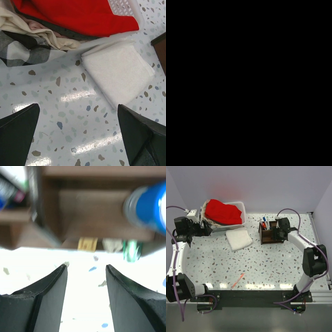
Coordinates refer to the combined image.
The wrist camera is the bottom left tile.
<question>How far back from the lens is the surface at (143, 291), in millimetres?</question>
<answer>74 mm</answer>
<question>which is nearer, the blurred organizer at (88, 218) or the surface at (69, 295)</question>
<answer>the blurred organizer at (88, 218)</answer>
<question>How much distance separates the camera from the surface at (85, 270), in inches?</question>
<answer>9.3 in</answer>
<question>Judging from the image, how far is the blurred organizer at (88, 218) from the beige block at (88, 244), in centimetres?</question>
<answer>4.5 cm</answer>
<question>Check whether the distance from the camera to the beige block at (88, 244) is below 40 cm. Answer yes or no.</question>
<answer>yes</answer>
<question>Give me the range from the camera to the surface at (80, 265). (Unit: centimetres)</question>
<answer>23.5 cm</answer>
